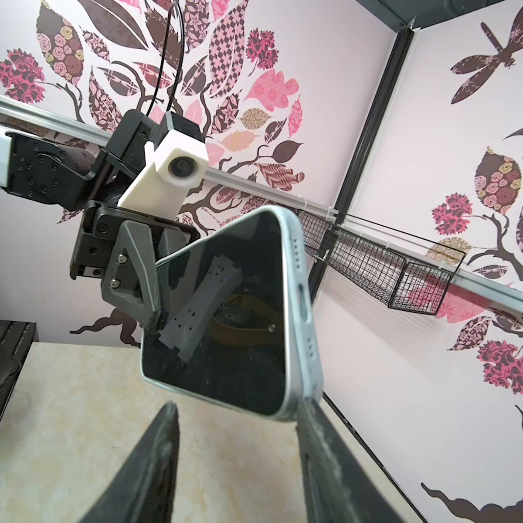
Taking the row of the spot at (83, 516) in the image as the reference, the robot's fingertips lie above it.
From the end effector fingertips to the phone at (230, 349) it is 3.0 centimetres.
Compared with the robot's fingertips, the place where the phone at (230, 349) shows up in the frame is higher.
